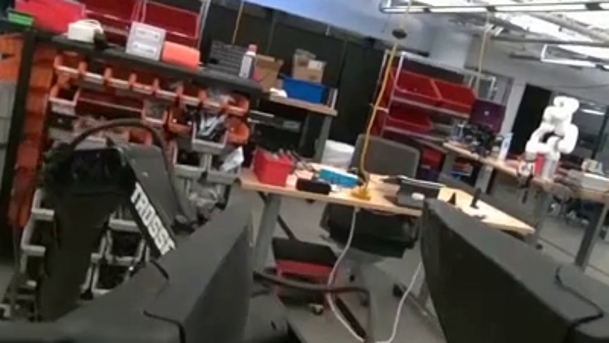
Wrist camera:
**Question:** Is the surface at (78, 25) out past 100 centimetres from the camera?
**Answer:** yep

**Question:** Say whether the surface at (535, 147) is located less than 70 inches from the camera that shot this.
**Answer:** nope

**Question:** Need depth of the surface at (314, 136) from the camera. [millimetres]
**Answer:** around 5300 millimetres

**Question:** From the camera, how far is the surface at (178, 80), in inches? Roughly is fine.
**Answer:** around 84 inches

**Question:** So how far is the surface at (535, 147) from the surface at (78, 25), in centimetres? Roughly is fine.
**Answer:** around 315 centimetres

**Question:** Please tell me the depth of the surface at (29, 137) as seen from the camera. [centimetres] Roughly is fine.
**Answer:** around 230 centimetres

